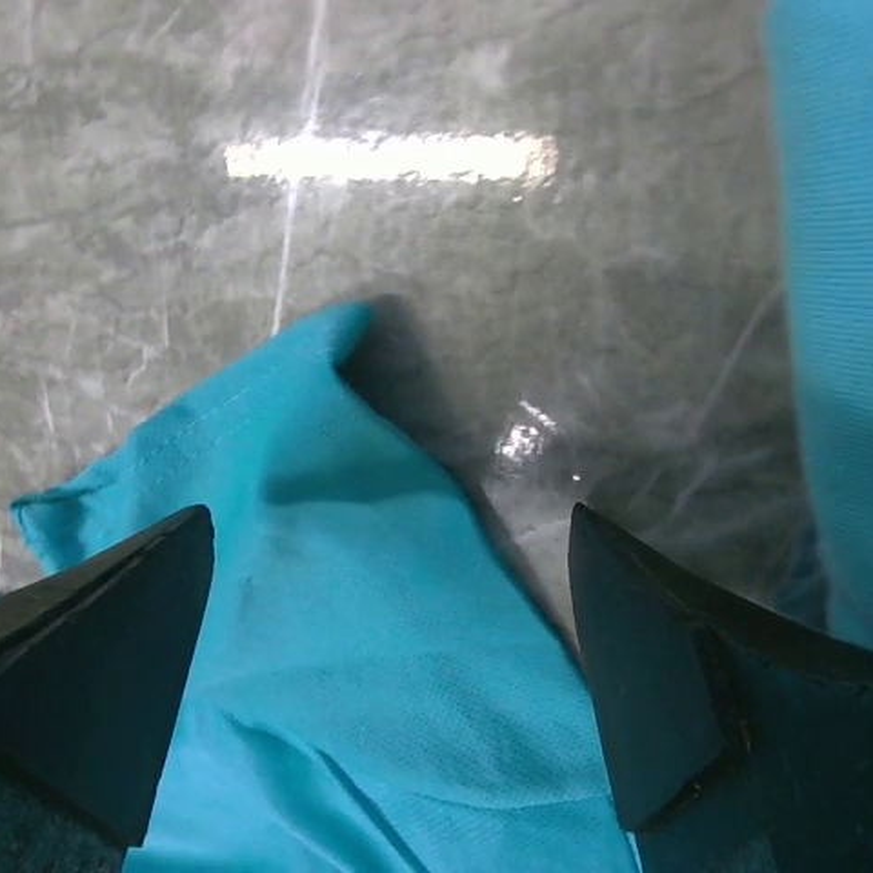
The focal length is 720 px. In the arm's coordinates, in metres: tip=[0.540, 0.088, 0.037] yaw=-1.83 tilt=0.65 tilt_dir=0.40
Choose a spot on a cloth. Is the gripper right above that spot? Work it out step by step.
Cloth: pixel (388, 713)
Spot straight below the gripper: (415, 494)
Error right in the picture ≈ -0.006 m
Error up in the picture ≈ -0.063 m
Picture right, in the arm's axes = (cos(yaw), sin(yaw)) = (cos(-1.83), sin(-1.83)) = (-0.256, -0.967)
Picture up, in the arm's axes = (-sin(yaw), cos(yaw)) = (0.967, -0.256)
Move = error right × picture right + error up × picture up = -0.006 × (-0.256, -0.967) + (-0.063) × (0.967, -0.256) = (-0.059, 0.022) m
Target = tip + move = (0.540, 0.088) + (-0.059, 0.022) = (0.481, 0.110) m
Length of the move = √((-0.059)² + 0.022²) = 0.063 m
Lined up (within 0.02 m)? 0.063 ≥ 0.02, so no
